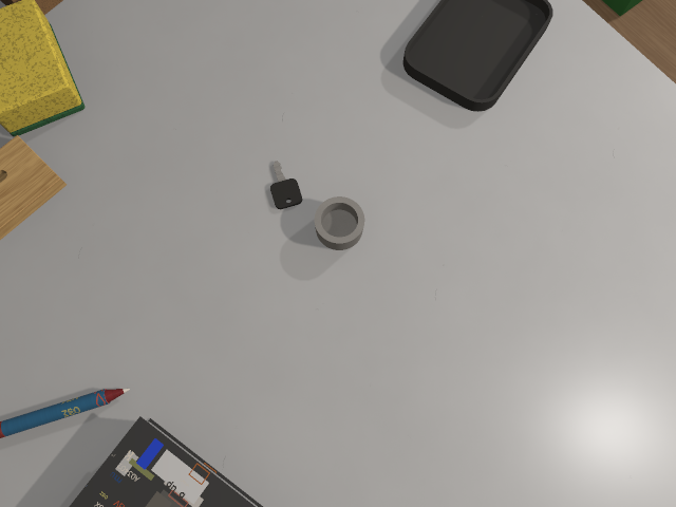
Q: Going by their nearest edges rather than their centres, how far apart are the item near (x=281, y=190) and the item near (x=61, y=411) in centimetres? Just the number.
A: 16.6
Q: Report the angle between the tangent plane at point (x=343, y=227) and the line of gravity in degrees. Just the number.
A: 90
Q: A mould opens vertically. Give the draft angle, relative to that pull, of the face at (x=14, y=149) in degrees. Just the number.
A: 90
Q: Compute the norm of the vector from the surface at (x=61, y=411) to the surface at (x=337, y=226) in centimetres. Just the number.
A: 22.8
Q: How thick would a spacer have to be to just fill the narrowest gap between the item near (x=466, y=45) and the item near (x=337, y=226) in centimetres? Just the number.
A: 12.6
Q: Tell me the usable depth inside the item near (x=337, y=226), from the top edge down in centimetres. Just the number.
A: 1.3
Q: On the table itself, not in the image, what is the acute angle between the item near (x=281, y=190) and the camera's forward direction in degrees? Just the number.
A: 19
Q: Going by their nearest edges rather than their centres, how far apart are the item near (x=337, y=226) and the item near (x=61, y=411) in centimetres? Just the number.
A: 16.9
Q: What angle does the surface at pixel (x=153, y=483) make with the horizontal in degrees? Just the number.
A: 0
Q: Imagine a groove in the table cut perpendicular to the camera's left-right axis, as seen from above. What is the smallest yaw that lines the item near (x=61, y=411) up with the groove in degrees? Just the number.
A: 71
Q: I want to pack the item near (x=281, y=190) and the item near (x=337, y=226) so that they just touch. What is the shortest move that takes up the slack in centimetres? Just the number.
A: 1.8
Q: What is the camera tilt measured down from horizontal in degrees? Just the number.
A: 71
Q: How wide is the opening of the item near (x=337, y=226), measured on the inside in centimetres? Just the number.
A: 2.7
